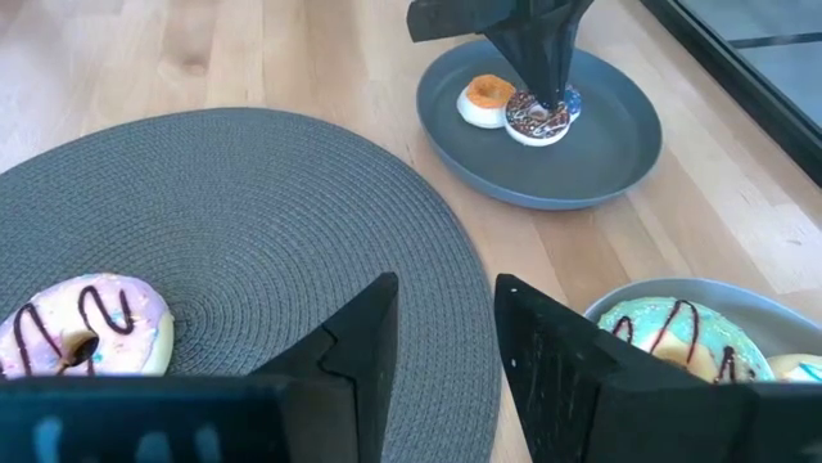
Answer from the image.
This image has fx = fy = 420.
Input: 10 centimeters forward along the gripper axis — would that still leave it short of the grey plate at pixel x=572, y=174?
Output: Yes.
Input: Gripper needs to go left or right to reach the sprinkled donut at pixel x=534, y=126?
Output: The sprinkled donut at pixel x=534, y=126? right.
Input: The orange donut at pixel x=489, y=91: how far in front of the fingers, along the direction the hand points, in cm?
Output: 25.4 centimeters.
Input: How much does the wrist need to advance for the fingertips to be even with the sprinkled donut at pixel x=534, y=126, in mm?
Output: It's 227 millimeters.
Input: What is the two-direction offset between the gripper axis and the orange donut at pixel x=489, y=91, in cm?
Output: Move 5.0 centimeters right and 4.3 centimeters up.
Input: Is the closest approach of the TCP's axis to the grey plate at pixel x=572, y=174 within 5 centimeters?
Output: No.
